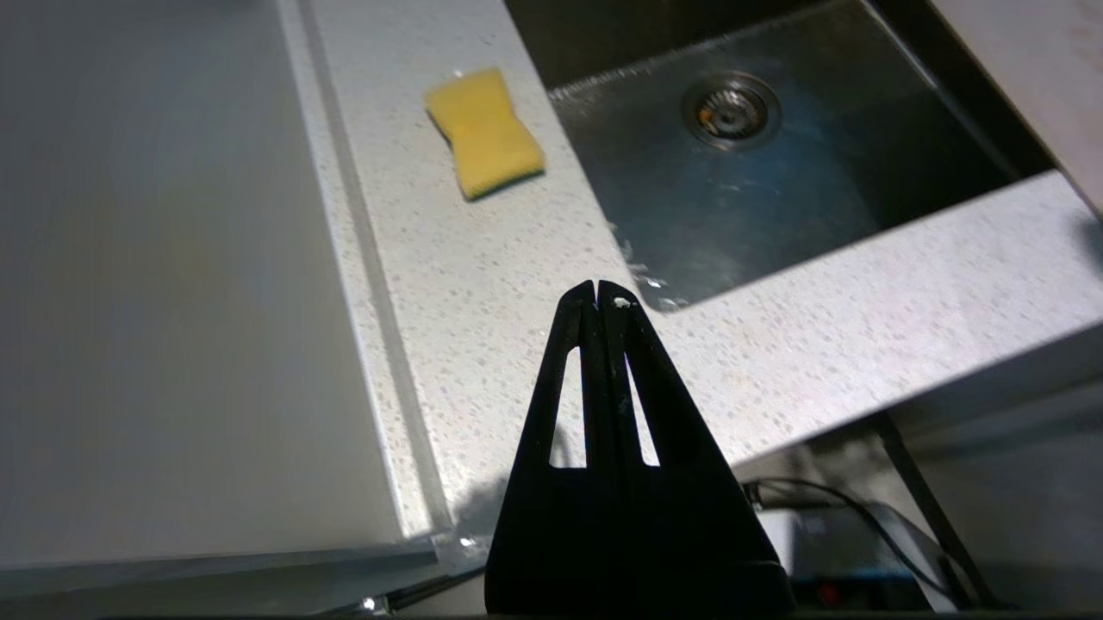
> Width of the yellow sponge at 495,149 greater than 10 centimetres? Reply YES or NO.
NO
